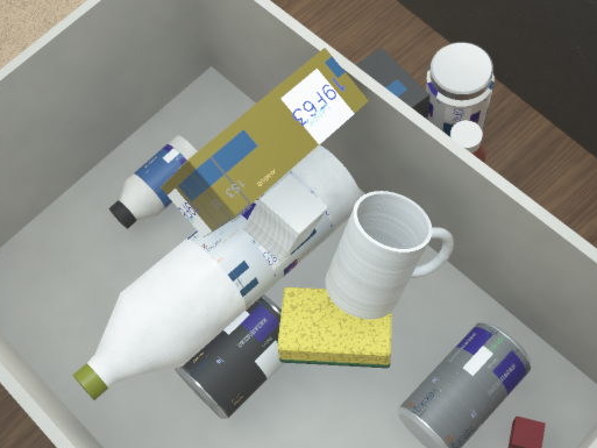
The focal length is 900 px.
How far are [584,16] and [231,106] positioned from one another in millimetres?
460

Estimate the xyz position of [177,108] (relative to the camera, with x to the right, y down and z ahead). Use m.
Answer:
(-0.142, -0.135, 1.055)

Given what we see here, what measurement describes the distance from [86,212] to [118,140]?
0.091 meters

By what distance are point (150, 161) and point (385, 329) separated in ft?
1.076

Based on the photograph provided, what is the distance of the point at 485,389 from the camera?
83.2cm

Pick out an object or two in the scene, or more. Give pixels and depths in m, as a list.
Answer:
- box [264, 143]: 0.748 m
- can [464, 389]: 0.829 m
- sponge [329, 333]: 0.822 m

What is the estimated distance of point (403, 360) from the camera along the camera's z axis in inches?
35.89

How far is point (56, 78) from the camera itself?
881mm

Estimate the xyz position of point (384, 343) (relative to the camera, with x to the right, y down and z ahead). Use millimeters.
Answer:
(77, 107, 813)

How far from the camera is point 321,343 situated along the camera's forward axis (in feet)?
2.679

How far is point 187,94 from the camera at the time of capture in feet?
3.483

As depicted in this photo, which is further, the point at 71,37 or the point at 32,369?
the point at 32,369

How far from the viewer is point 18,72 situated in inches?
32.89

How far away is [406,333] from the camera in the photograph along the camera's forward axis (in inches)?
36.33

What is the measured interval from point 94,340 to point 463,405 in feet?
1.260

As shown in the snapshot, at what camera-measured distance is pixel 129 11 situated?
2.943 feet

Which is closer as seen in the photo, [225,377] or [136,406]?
[225,377]
